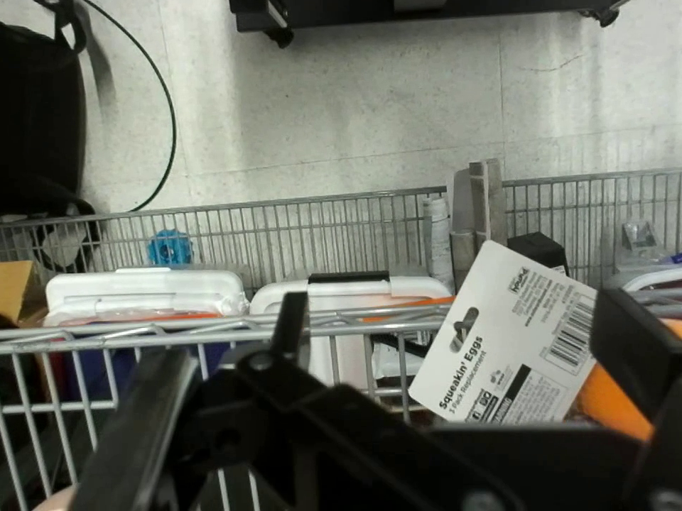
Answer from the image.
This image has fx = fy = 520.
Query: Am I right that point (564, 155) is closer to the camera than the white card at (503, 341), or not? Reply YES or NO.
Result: NO
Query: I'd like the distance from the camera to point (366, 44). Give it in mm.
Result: Around 936mm
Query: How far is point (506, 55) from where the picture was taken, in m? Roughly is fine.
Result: Around 0.92m
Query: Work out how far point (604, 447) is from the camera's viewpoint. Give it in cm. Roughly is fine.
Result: Around 9cm
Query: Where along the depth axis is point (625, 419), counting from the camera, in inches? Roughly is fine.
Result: Around 10in
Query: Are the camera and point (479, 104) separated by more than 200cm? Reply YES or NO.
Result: NO
